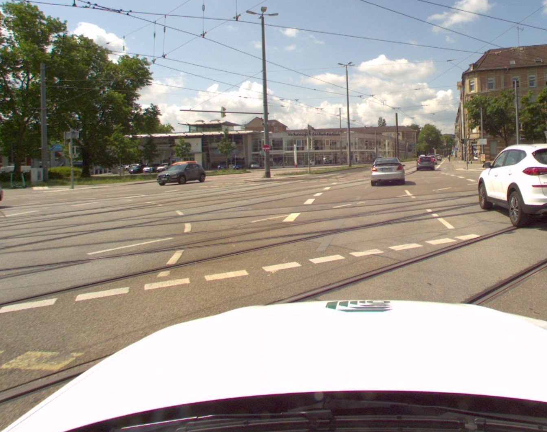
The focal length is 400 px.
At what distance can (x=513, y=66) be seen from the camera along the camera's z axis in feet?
183

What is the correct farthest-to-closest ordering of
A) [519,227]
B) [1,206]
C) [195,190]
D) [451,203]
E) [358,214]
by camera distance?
[195,190] > [1,206] > [451,203] > [358,214] > [519,227]

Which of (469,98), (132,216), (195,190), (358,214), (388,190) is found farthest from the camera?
(469,98)

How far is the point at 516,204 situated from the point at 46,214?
540 inches

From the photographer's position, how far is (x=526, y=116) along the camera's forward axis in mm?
53454

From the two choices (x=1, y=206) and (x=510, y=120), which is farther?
(x=510, y=120)

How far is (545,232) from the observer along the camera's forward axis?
624cm

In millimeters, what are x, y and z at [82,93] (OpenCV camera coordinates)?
(-20700, -13710, 47507)

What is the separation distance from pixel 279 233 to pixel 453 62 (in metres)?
14.0

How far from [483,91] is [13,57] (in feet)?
204

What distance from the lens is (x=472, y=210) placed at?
939 centimetres

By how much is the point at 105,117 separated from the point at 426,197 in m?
54.4

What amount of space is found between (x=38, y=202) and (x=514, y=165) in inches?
748

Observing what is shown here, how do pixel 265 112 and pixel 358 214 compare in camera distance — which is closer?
pixel 358 214

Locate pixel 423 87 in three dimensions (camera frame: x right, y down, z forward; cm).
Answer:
(959, -799, 2317)

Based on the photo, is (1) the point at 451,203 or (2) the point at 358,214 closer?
(2) the point at 358,214

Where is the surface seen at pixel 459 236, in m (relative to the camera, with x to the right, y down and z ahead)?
(3.22, 0.39, 6.50)

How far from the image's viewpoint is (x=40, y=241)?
9.11 metres

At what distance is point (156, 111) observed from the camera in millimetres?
59071

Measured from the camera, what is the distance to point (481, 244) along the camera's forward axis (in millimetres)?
5776

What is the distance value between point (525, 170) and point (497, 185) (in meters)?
1.77

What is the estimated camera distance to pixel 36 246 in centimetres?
859

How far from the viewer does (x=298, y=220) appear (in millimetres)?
9577
